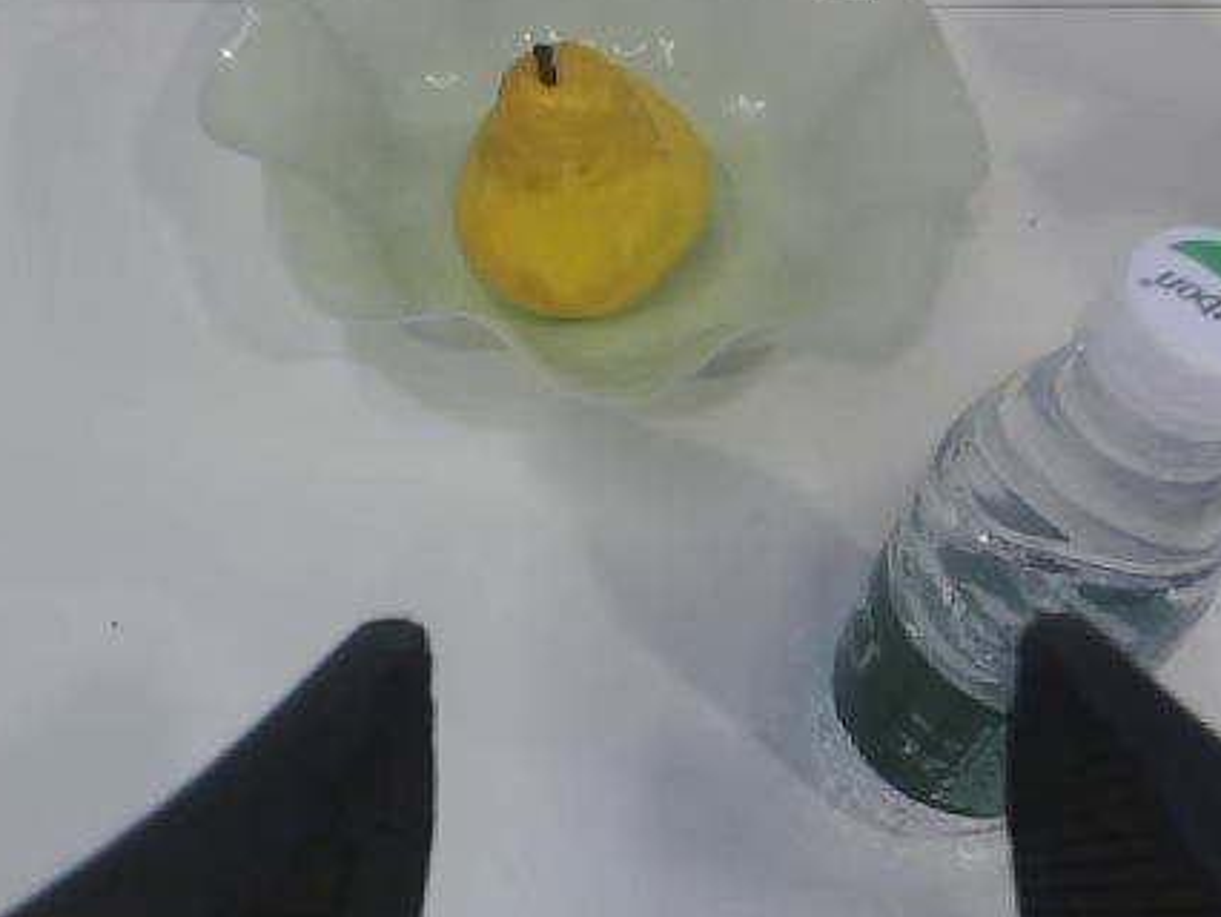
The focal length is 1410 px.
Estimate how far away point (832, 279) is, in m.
0.41
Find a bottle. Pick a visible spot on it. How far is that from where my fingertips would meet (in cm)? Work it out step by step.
Where the fingertips would meet: pixel (729, 761), depth ≈ 12.0 cm
Bottle: pixel (1081, 494), depth ≈ 24.0 cm
Ahead = object depth - fingertip depth = 24.0 - 12.0 = 12.0 cm
Right of the fingertips ≈ 6.2 cm
Down from the fingertips ≈ -1.0 cm
Distance = √(ahead² + right² + down²) = √(12.0² + 6.2² + (-1.0)²) = 13.5 cm
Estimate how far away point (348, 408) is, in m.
0.39
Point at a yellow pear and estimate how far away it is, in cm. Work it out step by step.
Position in the image: (586, 179)
Edges: (532, 312), (637, 76)
Size in the image = √((637 - 532)² + (312 - 76)²) = 258 px
True size ≈ 7.0 cm
Distance = focal length · true size / size in the image = 1410 · 7.0 / 258 = 38.3 cm
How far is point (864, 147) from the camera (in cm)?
44.0
